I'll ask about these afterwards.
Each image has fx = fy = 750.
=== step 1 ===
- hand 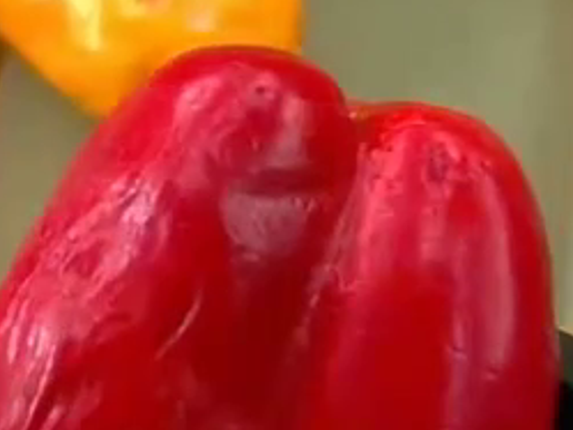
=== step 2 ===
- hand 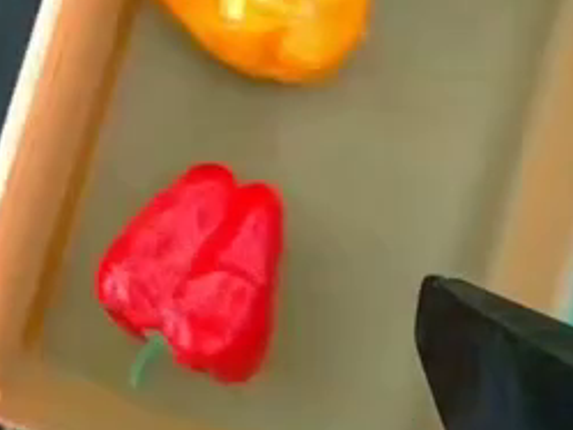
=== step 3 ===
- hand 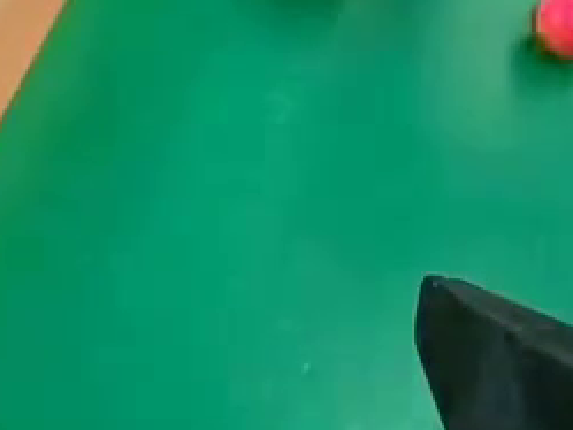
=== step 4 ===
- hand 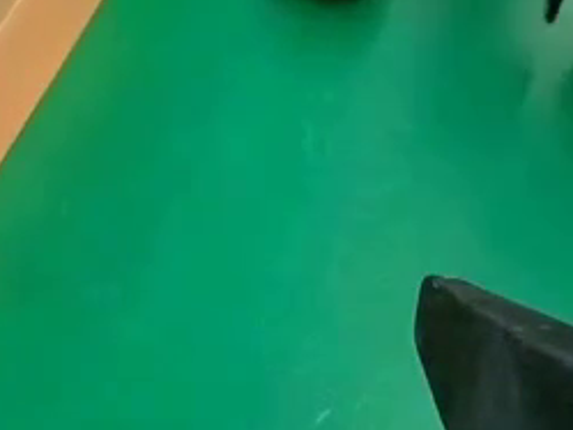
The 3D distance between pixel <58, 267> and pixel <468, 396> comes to 25.6 cm.
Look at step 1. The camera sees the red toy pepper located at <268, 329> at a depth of 7.3 cm.
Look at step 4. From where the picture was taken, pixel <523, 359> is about 9.0 cm away.
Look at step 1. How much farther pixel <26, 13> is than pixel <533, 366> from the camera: 9.8 cm.
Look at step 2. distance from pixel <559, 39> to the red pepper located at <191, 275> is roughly 17.7 cm
